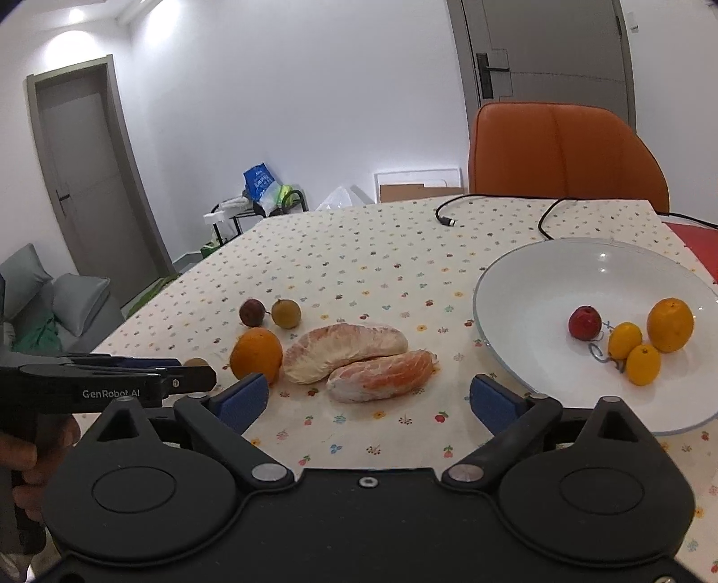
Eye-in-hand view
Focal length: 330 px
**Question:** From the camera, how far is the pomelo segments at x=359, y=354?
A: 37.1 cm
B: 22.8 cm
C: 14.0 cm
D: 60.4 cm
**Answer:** B: 22.8 cm

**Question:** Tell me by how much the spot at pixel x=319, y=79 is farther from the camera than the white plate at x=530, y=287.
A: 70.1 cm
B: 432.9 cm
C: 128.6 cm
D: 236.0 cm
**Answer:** C: 128.6 cm

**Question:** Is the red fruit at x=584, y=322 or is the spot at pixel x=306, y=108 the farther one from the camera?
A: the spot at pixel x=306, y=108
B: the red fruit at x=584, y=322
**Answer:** A: the spot at pixel x=306, y=108

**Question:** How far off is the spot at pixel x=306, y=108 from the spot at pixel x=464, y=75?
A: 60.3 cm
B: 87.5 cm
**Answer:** B: 87.5 cm

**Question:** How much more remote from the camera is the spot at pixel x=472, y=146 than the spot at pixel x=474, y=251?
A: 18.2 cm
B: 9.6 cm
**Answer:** A: 18.2 cm

